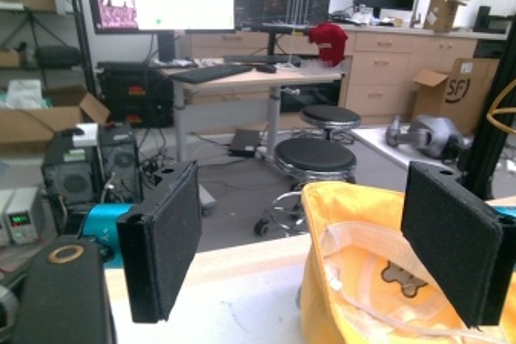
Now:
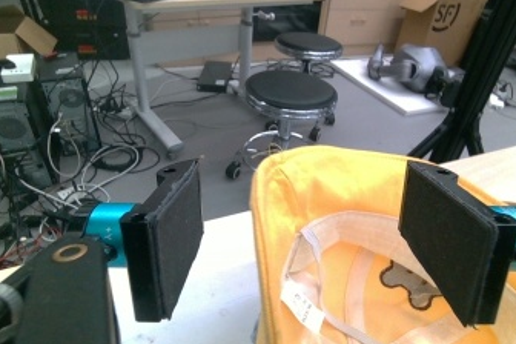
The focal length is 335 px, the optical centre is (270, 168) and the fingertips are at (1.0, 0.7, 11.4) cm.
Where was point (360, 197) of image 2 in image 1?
[362, 212]
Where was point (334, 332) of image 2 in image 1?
[349, 306]
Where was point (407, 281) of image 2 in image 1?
[400, 277]
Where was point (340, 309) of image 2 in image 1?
[353, 293]
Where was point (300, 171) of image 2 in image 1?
[326, 192]
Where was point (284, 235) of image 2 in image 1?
[318, 226]
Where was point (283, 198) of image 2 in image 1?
[317, 206]
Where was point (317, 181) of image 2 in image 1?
[336, 199]
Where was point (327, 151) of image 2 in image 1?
[342, 184]
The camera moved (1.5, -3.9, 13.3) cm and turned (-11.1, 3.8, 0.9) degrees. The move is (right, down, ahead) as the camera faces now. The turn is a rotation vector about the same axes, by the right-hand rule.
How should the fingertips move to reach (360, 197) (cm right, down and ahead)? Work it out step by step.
In image 1: (362, 212)
Lens distortion: small
Corrected for the turn = (362, 212) rotated by (11.1, -3.8, -0.9) degrees = (338, 145)
Disparity in y = 145 - 197 = -52 px
Pixels from centre = 145 - 168 = -23 px
Depth = (focal length × move down - pixels from centre × move ahead) / disparity = (335 × (-3.9) - (-23) × 13.3) / (-52) = (-1306.5 - (-305.9)) / (-52) = -1000.6 / (-52) = 19.2 cm
Right of the camera = (x - centre x) × depth / focal length = (360 - 270) × 19.2 / 335 = 5.2 cm
Down from the camera = (y - centre y) × depth / focal length = (197 - 168) × 19.2 / 335 = 1.7 cm
From the fingertips = (right, down, depth) - fingertips = (5.2, 1.7, 19.2) - (1.0, 0.7, 11.4) = (4.2, 1.0, 7.8) cm
Between the fingers? no
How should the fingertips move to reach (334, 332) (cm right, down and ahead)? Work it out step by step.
In image 1: (349, 306)
Lens distortion: small
Corrected for the turn = (349, 306) rotated by (11.1, -3.8, -0.9) degrees = (324, 233)
Disparity in y = 233 - 332 = -99 px
Pixels from centre = 233 - 168 = 65 px
Depth = (focal length × move down - pixels from centre × move ahead) / disparity = (335 × (-3.9) - 65 × 13.3) / (-99) = (-1306.5 - 864.5) / (-99) = -2171 / (-99) = 21.9 cm
Right of the camera = (x - centre x) × depth / focal length = (334 - 270) × 21.9 / 335 = 4.2 cm
Down from the camera = (y - centre y) × depth / focal length = (332 - 168) × 21.9 / 335 = 10.7 cm
From the fingertips = (right, down, depth) - fingertips = (4.2, 10.7, 21.9) - (1.0, 0.7, 11.4) = (3.2, 10.0, 10.5) cm
Between the fingers? no
